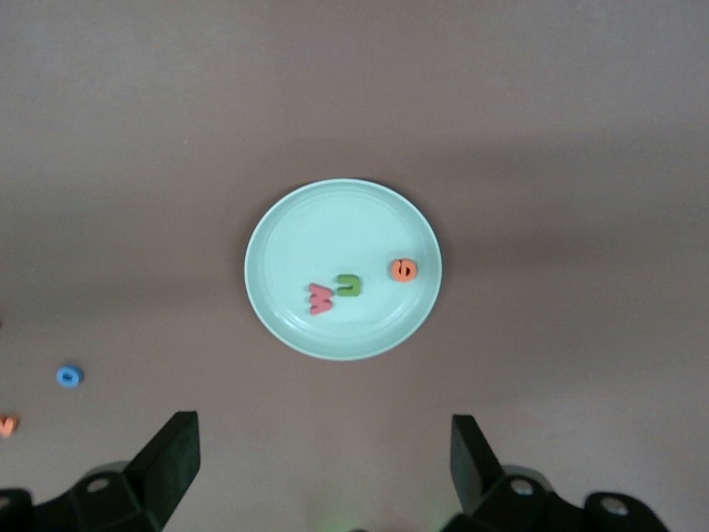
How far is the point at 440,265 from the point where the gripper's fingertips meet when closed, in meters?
0.292

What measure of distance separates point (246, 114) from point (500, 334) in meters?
0.361

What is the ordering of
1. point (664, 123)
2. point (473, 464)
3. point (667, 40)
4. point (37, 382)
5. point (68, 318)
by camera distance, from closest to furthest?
point (473, 464) < point (667, 40) < point (664, 123) < point (68, 318) < point (37, 382)

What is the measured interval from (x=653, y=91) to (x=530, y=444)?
1.431ft

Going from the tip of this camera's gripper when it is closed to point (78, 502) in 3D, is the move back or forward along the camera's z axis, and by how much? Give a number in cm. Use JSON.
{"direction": "back", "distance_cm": 6.4}

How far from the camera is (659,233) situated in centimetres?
45.8

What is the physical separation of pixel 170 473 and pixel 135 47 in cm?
38.1

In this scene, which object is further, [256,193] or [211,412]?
[211,412]

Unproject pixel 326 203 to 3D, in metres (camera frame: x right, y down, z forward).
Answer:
(-0.030, -0.063, 0.421)

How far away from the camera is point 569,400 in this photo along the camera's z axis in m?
0.539

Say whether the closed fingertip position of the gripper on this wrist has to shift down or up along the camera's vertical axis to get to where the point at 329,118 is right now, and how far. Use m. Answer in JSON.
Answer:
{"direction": "up", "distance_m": 0.200}

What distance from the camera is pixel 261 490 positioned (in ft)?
1.896

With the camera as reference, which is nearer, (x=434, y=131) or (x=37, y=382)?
(x=434, y=131)

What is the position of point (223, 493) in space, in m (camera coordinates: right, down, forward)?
(-0.182, 0.307, 0.578)

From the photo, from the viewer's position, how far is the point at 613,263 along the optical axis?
0.469 metres

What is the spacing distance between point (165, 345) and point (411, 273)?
11.40 inches

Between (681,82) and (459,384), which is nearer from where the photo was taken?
(681,82)

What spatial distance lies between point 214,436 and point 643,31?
2.069 feet

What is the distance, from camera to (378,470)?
57.1 centimetres

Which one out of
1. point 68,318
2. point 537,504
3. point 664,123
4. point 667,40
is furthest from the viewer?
point 68,318

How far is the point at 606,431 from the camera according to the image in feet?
1.839

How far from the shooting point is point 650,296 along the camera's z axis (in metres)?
0.487

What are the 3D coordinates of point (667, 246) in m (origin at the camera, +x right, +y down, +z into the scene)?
(0.339, -0.023, 0.464)

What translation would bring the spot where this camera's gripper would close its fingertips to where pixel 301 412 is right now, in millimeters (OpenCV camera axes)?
(-58, 120, 366)

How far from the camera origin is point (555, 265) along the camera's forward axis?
1.534 ft

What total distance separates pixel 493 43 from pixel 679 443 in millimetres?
572

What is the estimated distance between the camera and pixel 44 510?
0.104 meters
